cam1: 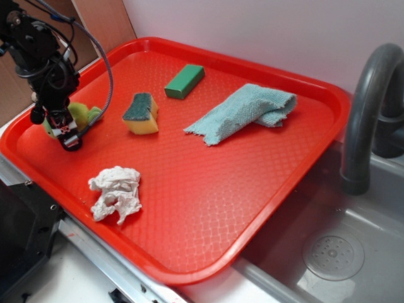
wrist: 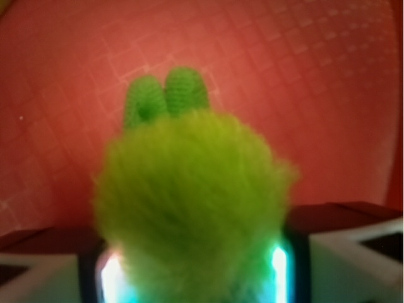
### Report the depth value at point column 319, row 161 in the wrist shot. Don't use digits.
eight centimetres

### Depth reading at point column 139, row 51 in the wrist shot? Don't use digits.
seven centimetres

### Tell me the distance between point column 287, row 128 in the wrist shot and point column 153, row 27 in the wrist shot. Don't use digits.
six centimetres

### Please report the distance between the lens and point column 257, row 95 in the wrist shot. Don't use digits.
eight centimetres

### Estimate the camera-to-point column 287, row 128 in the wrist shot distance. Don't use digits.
eight centimetres

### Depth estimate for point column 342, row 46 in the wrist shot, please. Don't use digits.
eight centimetres

